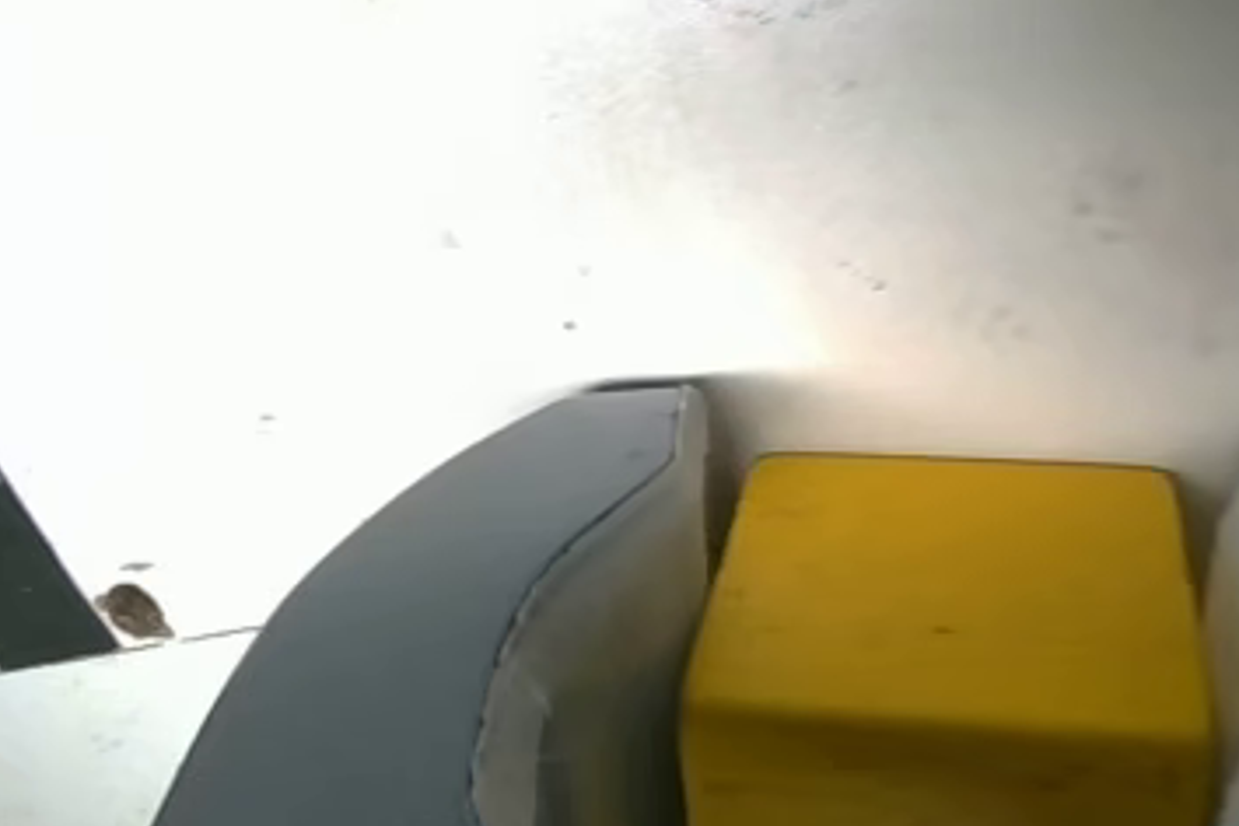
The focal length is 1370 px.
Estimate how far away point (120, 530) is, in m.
0.161
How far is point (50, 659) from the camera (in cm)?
17.5
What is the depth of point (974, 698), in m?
0.105
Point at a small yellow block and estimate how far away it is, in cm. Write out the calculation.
Position in the image: (950, 684)
Edge pixels: (685, 708), (1202, 668)
Span in the image = √((1202 − 685)² + (708 − 668)²) = 519 px
Real span ≈ 4.0 cm
Distance = focal length × real span / span in the image = 1370 × 4.0 / 519 = 10.6 cm
